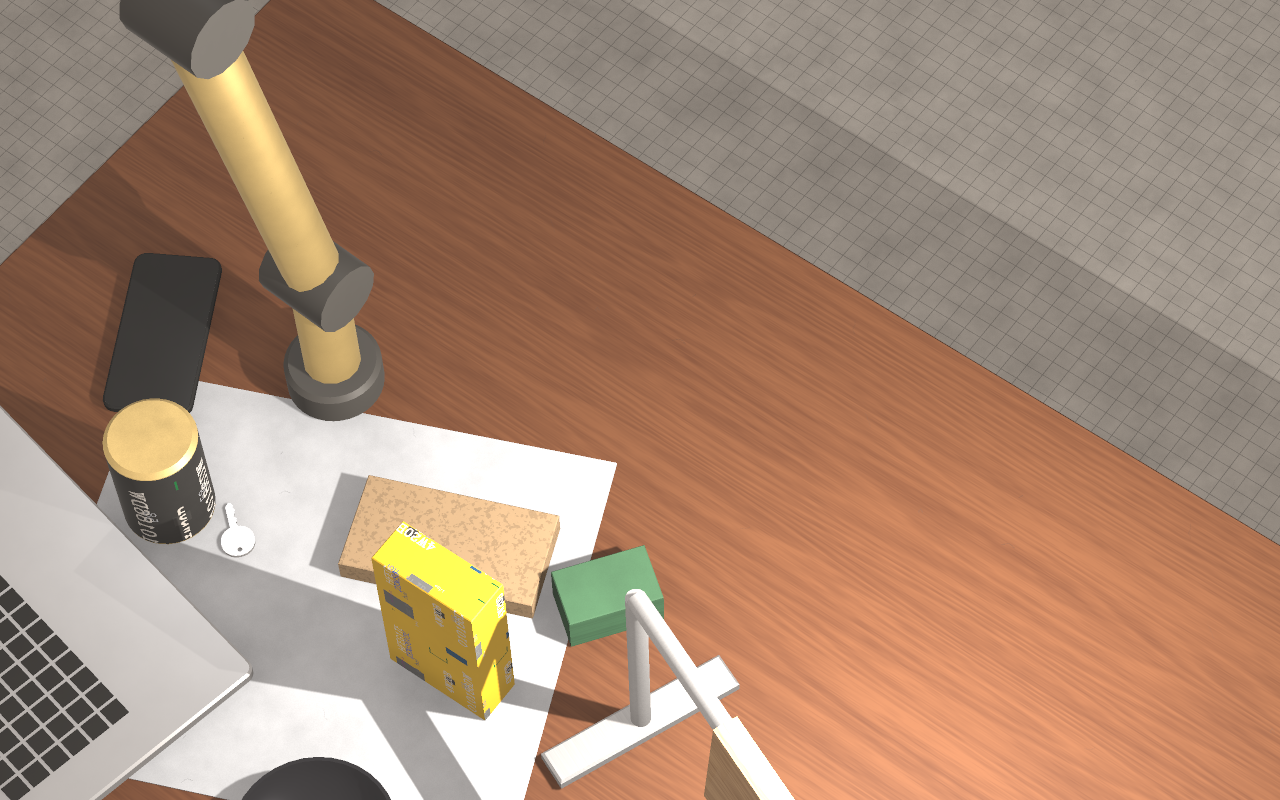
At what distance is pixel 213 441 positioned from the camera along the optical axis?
2549 millimetres

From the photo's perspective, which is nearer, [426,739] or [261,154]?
[261,154]

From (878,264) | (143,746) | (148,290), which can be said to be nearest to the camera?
(143,746)

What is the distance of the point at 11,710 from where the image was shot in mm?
2412

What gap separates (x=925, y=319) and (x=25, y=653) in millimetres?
1326

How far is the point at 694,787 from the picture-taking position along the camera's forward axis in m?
2.383

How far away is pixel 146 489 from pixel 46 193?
1.226 m

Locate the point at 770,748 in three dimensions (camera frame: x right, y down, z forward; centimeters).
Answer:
(10.0, 26.7, 239.9)

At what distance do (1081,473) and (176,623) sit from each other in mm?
730

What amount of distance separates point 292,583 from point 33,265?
38.7 cm

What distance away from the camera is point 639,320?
2.604 meters

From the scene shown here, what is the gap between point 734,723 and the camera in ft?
7.125

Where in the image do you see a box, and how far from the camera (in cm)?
(444, 620), 230.5 cm

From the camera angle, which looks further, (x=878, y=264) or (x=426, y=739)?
(x=878, y=264)

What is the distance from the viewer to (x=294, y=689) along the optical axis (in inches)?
95.73

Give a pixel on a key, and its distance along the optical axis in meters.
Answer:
[236, 537], 2.499 meters

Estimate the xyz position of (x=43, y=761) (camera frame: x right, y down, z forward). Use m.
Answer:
(-0.455, 0.276, 2.390)

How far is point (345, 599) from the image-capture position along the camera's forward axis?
2472mm

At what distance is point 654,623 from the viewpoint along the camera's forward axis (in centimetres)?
221.5
